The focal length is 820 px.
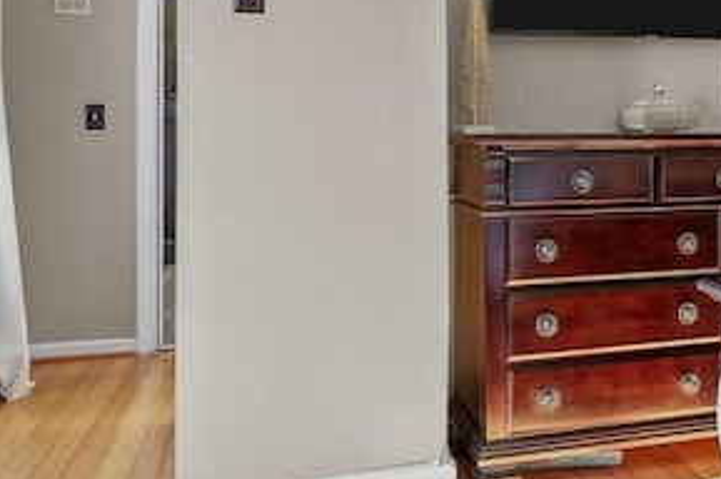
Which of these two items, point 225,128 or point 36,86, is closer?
point 225,128

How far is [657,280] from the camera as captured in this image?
90.6 inches

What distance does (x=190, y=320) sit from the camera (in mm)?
2195

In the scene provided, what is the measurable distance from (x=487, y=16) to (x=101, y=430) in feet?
6.21

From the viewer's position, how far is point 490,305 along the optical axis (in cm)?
227

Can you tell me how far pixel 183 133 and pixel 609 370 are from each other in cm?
132

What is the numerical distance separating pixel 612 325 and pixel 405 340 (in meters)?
0.59

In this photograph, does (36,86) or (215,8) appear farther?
(36,86)

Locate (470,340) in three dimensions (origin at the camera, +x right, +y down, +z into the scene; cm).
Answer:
(34, 30, 250)

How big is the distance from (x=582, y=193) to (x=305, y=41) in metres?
0.86

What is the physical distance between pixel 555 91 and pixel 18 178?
2434 mm

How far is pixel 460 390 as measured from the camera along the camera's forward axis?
8.68ft

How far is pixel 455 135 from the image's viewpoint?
2.50m

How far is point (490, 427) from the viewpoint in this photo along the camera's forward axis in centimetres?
230

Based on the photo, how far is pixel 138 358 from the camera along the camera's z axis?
3.96 meters

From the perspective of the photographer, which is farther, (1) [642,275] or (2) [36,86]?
(2) [36,86]

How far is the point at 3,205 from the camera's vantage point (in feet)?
11.0

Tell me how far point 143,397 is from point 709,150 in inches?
89.7

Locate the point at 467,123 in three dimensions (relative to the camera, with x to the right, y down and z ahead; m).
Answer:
(0.35, -0.38, 2.65)

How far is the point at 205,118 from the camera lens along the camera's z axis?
7.01 feet

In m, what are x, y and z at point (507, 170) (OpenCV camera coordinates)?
(0.41, -0.19, 2.23)
